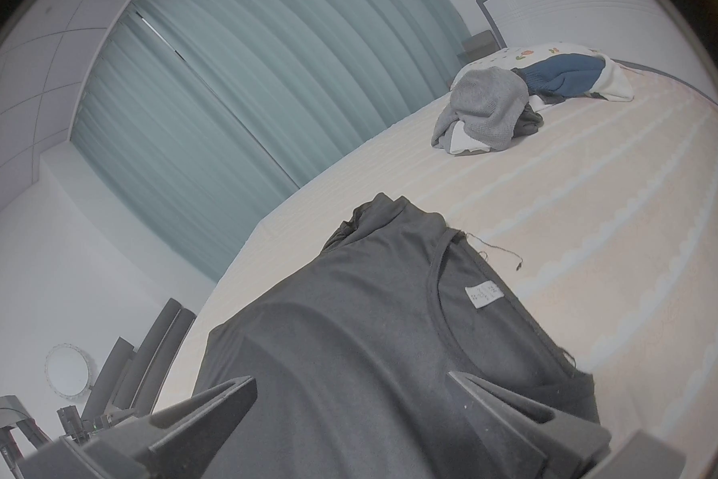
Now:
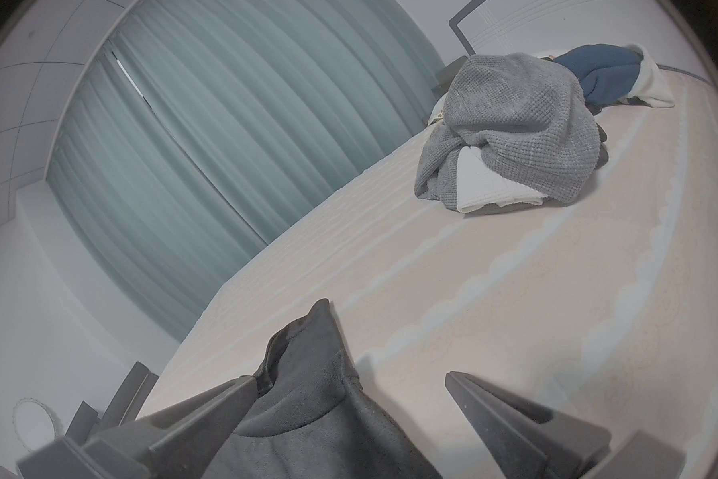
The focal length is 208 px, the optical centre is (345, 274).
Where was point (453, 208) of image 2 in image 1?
[449, 152]
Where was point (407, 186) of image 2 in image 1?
[427, 140]
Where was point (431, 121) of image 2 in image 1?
[452, 86]
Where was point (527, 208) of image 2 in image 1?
[482, 152]
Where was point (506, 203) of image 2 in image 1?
[472, 150]
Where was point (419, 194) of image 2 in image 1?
[433, 145]
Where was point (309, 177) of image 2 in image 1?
[339, 127]
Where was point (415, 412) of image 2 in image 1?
[427, 211]
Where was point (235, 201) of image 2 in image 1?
[270, 147]
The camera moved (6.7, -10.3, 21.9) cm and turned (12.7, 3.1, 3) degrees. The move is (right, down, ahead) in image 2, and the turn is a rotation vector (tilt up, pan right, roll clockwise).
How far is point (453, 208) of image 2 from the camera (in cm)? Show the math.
Same point in image 1: (449, 152)
Lens distortion: too large to triangulate
Estimated depth ≈ 19.8 cm
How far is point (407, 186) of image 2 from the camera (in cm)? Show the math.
Same point in image 1: (427, 140)
Lens distortion: too large to triangulate
Estimated depth ≈ 35.9 cm
